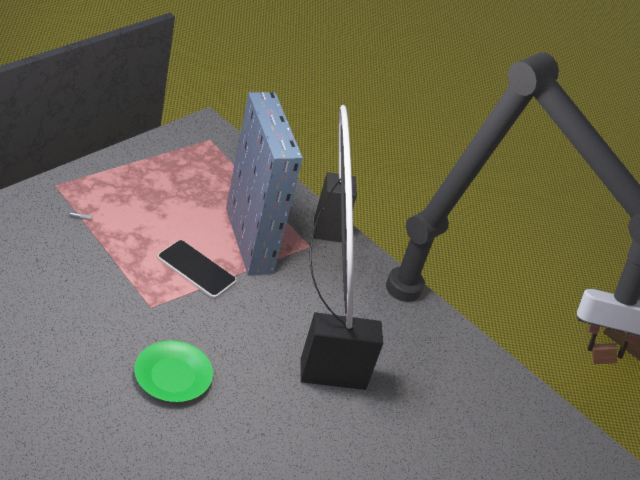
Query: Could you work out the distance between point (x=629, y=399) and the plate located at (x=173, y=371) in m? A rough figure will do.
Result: 1.8
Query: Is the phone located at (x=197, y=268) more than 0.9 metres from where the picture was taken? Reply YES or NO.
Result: YES
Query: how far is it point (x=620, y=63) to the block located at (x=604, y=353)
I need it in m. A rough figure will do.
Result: 3.2
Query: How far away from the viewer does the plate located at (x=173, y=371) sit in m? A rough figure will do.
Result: 2.0
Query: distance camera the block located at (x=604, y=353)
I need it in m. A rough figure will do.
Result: 1.9
